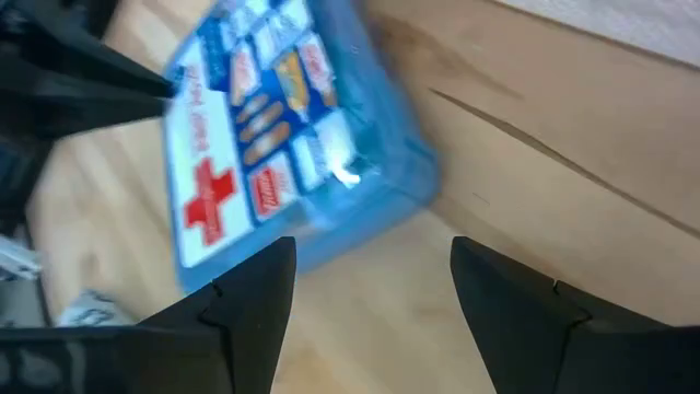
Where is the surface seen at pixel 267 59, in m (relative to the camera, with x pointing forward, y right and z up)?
(0.165, -0.039, 0.064)

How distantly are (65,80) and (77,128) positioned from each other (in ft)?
0.099

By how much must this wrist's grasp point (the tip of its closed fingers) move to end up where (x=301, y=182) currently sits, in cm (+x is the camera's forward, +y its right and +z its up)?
(2.9, -3.0, 2.5)

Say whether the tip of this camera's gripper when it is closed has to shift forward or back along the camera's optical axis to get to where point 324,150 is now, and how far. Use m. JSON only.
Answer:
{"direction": "forward", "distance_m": 0.026}

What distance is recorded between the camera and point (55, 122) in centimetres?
19.6

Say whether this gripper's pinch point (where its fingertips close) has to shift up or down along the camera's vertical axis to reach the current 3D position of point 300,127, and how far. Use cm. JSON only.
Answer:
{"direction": "up", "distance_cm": 4.7}

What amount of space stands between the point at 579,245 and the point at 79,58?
251 millimetres

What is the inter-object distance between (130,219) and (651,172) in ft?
1.104

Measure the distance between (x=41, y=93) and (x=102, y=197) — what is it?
182mm

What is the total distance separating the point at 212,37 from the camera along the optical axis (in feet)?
0.643

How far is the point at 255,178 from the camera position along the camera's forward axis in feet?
0.502

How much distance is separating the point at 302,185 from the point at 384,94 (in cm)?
5.0

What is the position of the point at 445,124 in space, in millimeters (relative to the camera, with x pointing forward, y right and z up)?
(153, 41, 32)

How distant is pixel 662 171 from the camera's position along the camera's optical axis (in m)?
0.110

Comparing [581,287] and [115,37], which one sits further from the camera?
[115,37]

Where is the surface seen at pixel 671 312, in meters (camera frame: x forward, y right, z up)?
(0.104, 0.094, -0.034)

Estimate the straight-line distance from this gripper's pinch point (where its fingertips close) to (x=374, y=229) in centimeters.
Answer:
5.0

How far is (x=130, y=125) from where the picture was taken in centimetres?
32.6

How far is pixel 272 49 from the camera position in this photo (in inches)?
6.45

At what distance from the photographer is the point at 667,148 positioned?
11.0 centimetres

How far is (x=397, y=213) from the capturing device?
0.499ft

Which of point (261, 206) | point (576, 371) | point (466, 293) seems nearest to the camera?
point (576, 371)

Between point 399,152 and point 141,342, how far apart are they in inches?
4.22

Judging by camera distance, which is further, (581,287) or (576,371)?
(581,287)

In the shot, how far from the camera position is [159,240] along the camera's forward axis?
0.266 m

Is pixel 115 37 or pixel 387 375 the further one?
pixel 115 37

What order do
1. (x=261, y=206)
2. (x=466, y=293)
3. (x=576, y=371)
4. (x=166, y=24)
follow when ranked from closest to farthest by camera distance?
(x=576, y=371) < (x=466, y=293) < (x=261, y=206) < (x=166, y=24)
